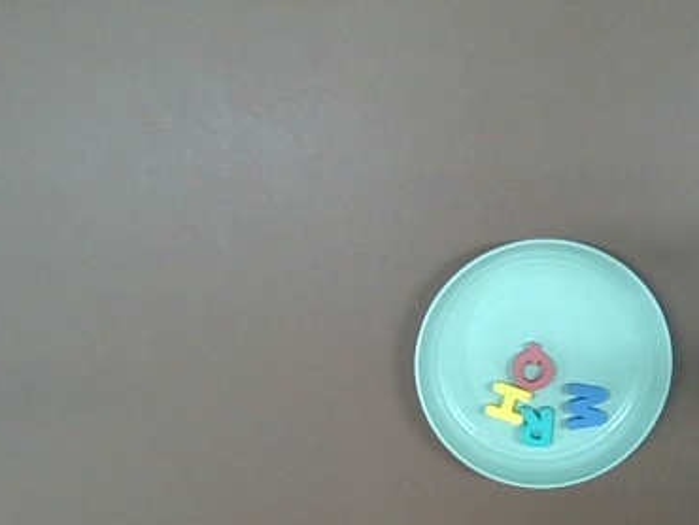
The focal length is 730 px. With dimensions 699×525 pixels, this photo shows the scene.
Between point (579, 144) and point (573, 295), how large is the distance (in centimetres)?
11.7

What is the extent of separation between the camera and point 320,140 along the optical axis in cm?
58.6

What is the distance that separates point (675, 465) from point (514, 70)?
34.4 cm

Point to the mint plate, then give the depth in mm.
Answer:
[463,352], 581 mm

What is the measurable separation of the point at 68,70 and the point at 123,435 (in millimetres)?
293

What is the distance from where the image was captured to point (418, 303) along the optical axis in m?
0.59

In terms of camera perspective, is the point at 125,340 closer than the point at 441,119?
No

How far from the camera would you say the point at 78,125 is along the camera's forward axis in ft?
2.01

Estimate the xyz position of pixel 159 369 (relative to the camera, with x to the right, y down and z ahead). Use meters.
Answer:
(-0.155, 0.089, 0.624)

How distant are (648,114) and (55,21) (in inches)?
17.96

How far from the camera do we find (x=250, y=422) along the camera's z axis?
0.62m

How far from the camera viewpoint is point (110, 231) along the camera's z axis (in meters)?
0.62

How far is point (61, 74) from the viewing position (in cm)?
61.1

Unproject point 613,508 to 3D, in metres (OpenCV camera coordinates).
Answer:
(0.221, 0.207, 0.577)

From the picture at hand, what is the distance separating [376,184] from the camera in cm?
58.2

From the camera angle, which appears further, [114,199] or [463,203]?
[114,199]

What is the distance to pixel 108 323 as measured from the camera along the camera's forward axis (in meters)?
0.63

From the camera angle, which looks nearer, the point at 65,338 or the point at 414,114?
the point at 414,114
